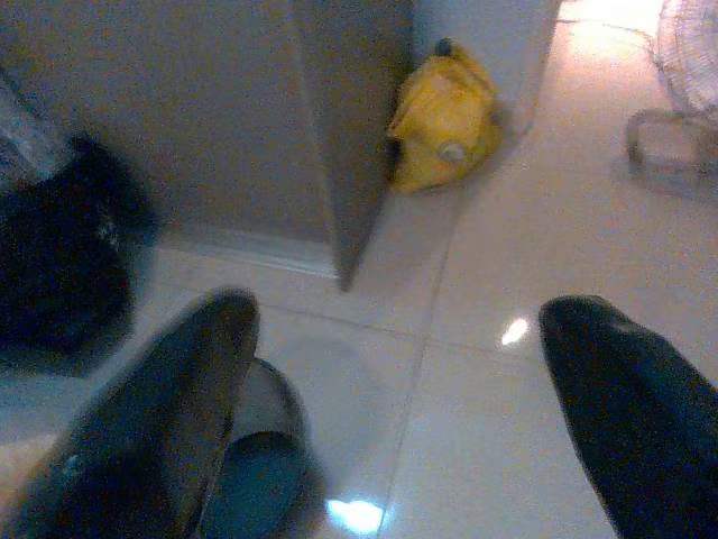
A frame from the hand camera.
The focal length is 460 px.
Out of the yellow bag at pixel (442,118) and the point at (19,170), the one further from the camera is the yellow bag at pixel (442,118).
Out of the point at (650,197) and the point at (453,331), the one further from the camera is the point at (650,197).
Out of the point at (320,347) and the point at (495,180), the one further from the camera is the point at (495,180).
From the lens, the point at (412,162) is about 100.5 cm away.
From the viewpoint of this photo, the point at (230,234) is 97.2 cm away.
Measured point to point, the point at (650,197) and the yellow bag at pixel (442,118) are 50.6 cm apart.
